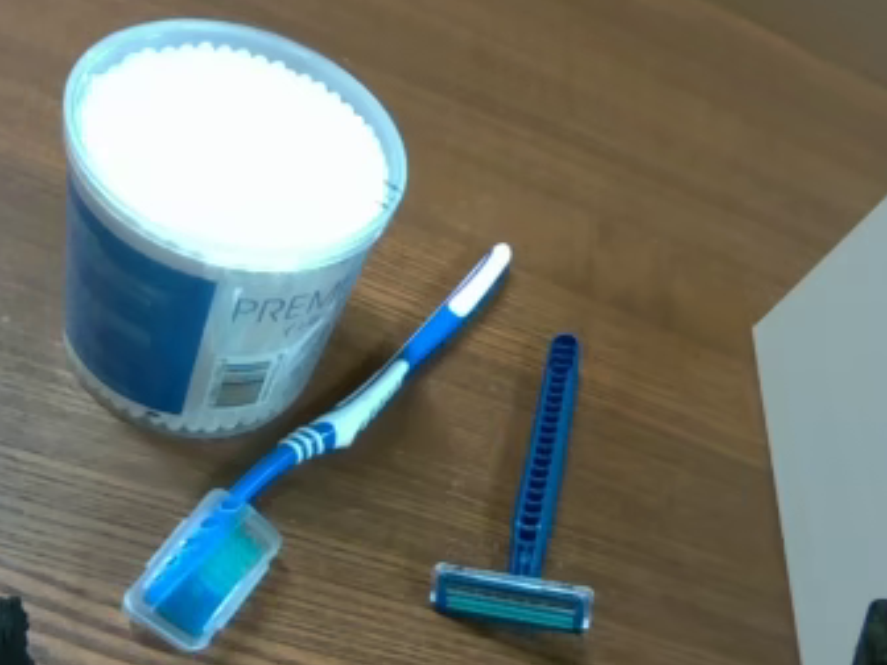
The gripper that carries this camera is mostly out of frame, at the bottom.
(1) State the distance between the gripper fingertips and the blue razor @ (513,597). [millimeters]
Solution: About 144 mm from the blue razor @ (513,597).
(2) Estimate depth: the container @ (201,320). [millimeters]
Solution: It's about 198 mm away.
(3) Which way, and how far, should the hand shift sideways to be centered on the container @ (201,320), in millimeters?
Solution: About 57 mm to the left.
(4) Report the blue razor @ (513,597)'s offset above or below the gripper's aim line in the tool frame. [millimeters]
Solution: Go 93 mm down.
